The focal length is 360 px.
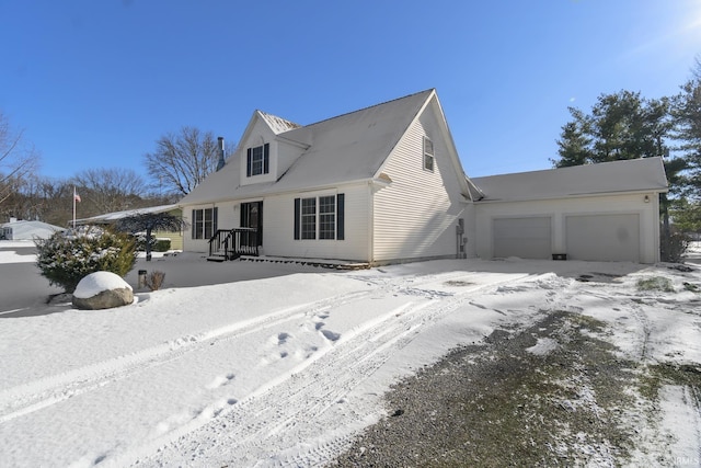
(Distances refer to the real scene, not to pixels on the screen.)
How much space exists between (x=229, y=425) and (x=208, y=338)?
77.0 inches

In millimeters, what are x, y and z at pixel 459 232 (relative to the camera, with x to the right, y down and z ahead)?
(4913, -49, 16234)

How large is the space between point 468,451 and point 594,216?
52.9ft

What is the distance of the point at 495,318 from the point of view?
18.0 feet

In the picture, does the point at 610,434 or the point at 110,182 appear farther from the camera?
the point at 110,182

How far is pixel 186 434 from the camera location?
2447 mm

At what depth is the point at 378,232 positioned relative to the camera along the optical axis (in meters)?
11.5

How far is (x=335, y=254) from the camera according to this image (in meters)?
12.0

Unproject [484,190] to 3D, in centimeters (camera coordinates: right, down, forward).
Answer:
(710, -232, 1906)

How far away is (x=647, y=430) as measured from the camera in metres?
2.50

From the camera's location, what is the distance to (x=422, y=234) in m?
13.8

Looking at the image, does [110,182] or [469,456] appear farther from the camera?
[110,182]

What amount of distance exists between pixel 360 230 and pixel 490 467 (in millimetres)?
9398

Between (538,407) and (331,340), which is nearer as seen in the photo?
(538,407)

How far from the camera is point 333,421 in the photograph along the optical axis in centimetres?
263

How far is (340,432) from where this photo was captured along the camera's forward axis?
2.49 metres

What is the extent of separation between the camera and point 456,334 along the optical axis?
4652 millimetres

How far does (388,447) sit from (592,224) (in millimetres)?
16356

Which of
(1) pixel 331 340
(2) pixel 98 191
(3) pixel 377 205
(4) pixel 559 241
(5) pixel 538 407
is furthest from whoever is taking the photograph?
(2) pixel 98 191

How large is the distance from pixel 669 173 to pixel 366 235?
23.3m

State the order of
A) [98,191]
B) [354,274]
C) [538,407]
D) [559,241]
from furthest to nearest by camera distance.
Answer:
[98,191] → [559,241] → [354,274] → [538,407]

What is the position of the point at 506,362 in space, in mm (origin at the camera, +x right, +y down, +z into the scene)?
(1656, 1360, 3820)

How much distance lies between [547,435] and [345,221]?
31.2ft
